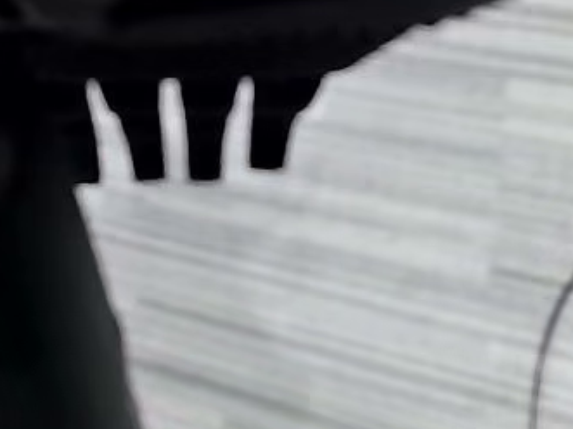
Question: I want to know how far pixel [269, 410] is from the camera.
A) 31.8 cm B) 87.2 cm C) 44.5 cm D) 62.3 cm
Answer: D) 62.3 cm

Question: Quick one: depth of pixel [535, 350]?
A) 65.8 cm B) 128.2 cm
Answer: A) 65.8 cm

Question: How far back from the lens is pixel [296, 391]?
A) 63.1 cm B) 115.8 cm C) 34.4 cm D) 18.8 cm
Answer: A) 63.1 cm

